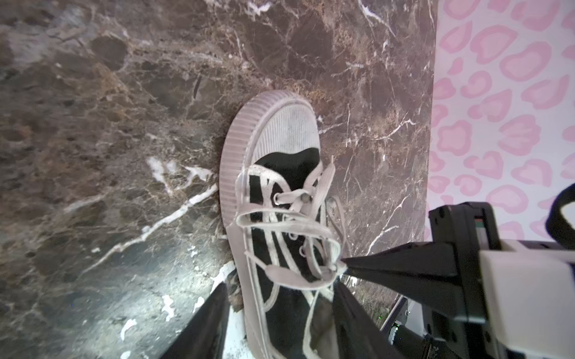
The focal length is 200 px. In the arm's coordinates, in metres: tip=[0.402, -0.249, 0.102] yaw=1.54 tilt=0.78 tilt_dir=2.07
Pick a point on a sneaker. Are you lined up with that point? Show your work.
Sneaker: pixel (276, 180)
Going straight down, the gripper lands at: (202, 237)
Gap right in the picture ≈ 0.043 m
Gap up in the picture ≈ 0.043 m
Picture right, in the arm's axes = (cos(yaw), sin(yaw)) = (cos(1.54), sin(1.54)) = (0.031, 1.000)
Picture up, in the arm's axes = (-sin(yaw), cos(yaw)) = (-1.000, 0.031)
Move = gap right * picture right + gap up * picture up = 0.043 * (0.031, 1.000) + 0.043 * (-1.000, 0.031) = (-0.042, 0.044) m
Goal = tip + move = (0.402, -0.249) + (-0.042, 0.044) = (0.360, -0.205) m
Distance to move = sqrt((-0.042)^2 + 0.044^2) = 0.061 m
Lined up (within 0.02 m)? 0.061 >= 0.02, so no
